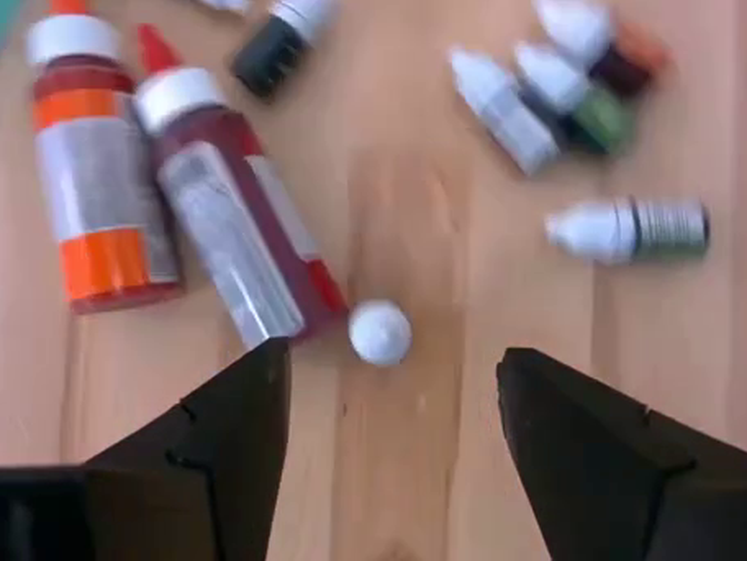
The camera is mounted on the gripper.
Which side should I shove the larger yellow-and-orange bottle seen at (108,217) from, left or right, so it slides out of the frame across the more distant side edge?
left
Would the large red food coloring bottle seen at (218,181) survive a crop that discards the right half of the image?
yes
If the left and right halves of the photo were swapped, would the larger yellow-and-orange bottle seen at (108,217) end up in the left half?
no
